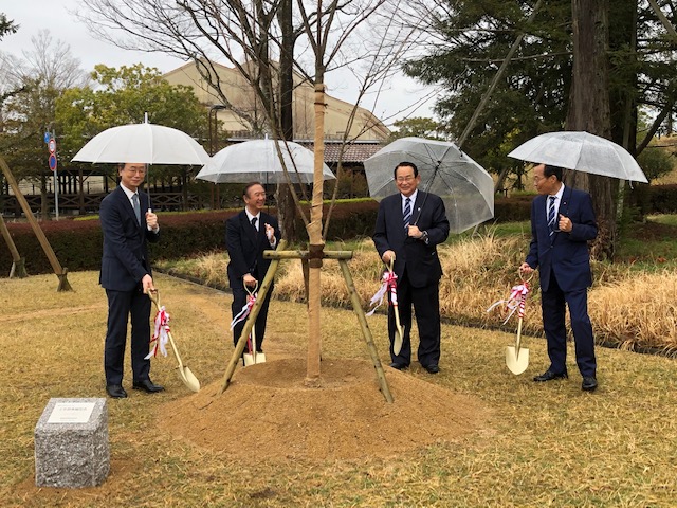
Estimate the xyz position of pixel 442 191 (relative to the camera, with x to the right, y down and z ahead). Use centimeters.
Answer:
(97, -59, 696)

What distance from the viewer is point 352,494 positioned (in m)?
3.65

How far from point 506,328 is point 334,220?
11011mm

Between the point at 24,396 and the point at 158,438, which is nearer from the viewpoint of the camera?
the point at 158,438

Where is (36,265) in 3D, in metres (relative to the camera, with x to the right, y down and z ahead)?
(-5.83, 0.21, 14.46)

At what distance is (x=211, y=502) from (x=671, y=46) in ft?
40.4

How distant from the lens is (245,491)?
12.2ft

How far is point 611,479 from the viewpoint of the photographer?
377 cm

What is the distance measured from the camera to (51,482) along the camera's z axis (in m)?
3.75

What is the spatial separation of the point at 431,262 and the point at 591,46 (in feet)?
22.7

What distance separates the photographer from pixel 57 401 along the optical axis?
3.96 m

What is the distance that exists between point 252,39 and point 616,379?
3.81 m

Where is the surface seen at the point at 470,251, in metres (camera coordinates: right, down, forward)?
(1.87, -0.04, 10.66)

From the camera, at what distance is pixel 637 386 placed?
18.7 feet

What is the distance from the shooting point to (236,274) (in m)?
6.19

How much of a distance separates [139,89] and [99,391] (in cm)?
2822

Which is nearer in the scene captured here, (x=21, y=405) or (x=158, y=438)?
(x=158, y=438)

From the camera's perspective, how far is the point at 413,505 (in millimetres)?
3512

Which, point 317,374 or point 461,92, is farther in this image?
point 461,92

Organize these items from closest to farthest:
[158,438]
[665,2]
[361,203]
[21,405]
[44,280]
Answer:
1. [158,438]
2. [21,405]
3. [44,280]
4. [665,2]
5. [361,203]

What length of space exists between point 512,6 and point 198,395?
11513 millimetres

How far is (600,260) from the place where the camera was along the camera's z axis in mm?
11156

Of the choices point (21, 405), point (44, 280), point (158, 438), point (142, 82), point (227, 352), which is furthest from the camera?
point (142, 82)
